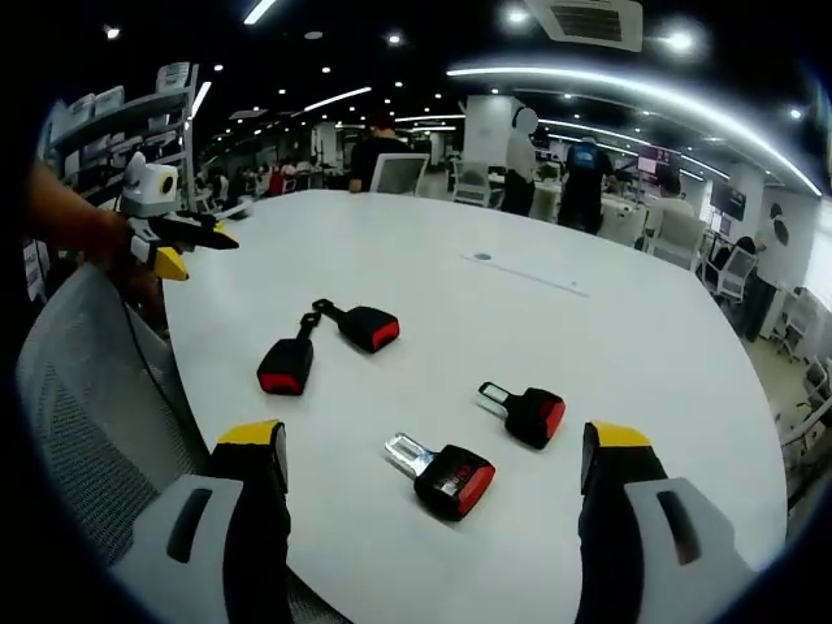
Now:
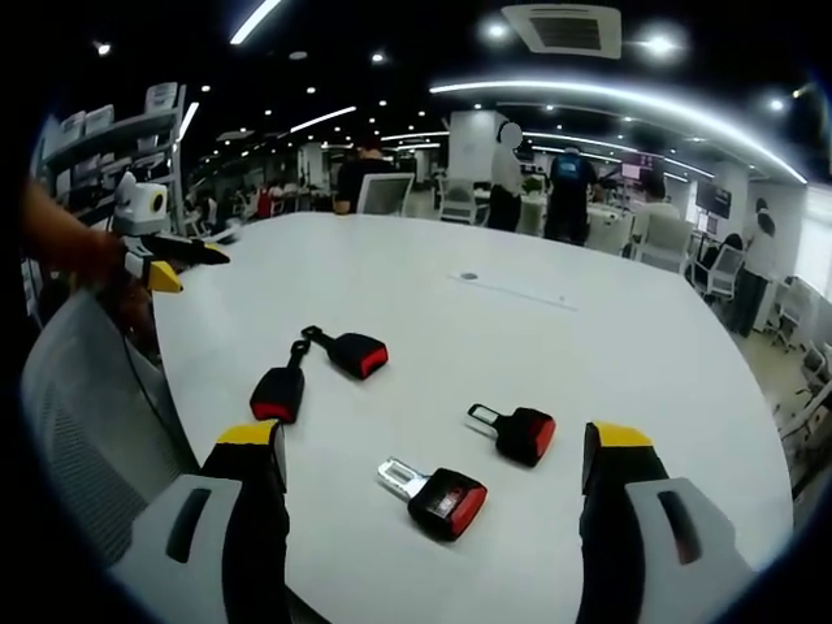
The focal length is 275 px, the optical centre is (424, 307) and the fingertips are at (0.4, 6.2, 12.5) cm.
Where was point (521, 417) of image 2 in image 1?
[532, 398]
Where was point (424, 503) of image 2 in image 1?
[431, 480]
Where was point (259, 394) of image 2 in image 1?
[266, 365]
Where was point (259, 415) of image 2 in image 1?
[266, 386]
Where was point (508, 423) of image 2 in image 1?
[519, 402]
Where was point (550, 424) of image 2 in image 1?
[560, 406]
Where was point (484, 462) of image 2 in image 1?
[493, 440]
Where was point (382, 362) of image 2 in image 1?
[394, 336]
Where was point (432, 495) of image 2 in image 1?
[439, 473]
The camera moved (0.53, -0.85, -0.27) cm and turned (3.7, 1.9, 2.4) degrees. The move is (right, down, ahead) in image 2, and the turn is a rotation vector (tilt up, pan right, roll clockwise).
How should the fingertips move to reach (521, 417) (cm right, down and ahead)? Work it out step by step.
In image 1: (532, 398)
Lens distortion: small
Without the rotation = (532, 398) rotated by (-3.7, -1.9, -2.4) degrees = (528, 412)
Disparity in x = 528 − 521 = 7 px, too small to triangulate
Estimated depth ≈ 23.1 cm
Right of the camera ≈ 9.1 cm
Down from the camera ≈ 10.4 cm
From the fingertips = (right, down, depth) − fingertips = (9.1, 10.4, 23.1) − (0.4, 6.2, 12.5) = (8.7, 4.2, 10.6) cm
Between the fingers? no
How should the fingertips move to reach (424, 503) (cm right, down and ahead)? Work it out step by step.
In image 1: (431, 480)
Lens distortion: too large to triangulate
Estimated depth ≈ 15.9 cm
Right of the camera ≈ 0.0 cm
Down from the camera ≈ 13.9 cm
From the fingertips = (right, down, depth) − fingertips = (0.0, 13.9, 15.9) − (0.4, 6.2, 12.5) = (-0.4, 7.7, 3.4) cm
Between the fingers? no
